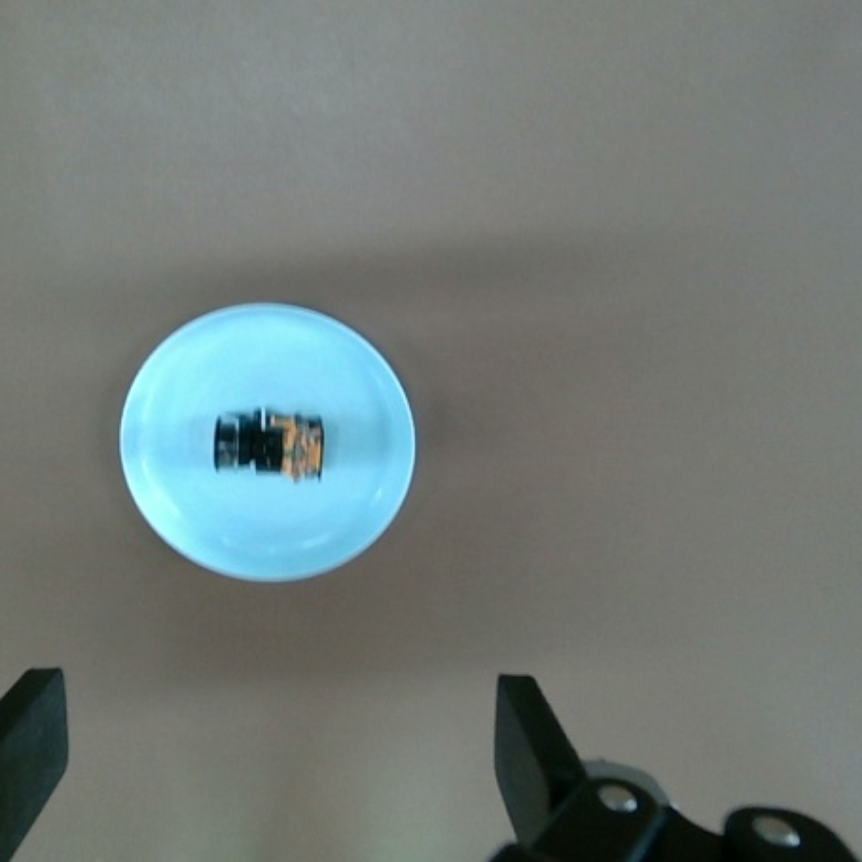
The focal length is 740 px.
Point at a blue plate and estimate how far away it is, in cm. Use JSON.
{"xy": [249, 525], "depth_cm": 49.8}
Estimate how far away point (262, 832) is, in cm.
59.0
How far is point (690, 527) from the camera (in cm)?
51.0
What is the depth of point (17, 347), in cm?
45.4
